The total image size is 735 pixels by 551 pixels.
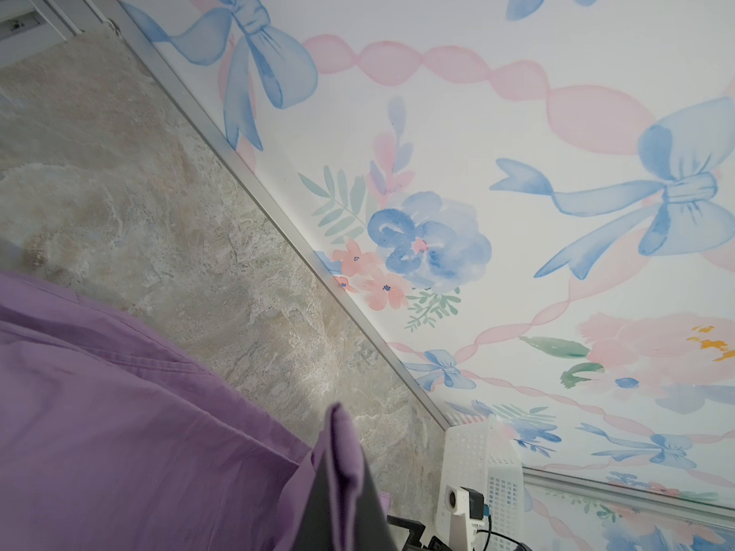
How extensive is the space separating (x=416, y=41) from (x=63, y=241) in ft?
0.961

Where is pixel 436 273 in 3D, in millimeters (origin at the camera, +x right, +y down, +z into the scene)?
(89, -2, 420)

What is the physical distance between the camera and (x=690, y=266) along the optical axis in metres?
0.324

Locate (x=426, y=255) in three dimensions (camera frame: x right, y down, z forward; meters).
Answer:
(0.074, -0.024, 0.400)

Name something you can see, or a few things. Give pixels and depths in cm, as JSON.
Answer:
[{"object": "white perforated basket", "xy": [482, 457], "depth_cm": 62.9}]

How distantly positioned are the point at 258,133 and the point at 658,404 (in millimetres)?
673

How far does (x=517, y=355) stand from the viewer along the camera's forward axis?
20.10 inches

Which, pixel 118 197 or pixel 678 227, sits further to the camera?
pixel 678 227

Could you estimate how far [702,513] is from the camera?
0.690 meters

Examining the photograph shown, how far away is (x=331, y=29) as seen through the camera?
248 millimetres

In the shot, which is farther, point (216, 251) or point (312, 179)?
point (312, 179)

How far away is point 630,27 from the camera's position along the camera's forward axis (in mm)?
211

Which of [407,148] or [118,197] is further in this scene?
[407,148]

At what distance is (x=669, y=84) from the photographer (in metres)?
0.227

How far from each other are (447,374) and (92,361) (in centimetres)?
55.5

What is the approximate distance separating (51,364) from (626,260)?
0.494m

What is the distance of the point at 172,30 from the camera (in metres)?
0.276

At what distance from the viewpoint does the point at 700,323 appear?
0.371 m
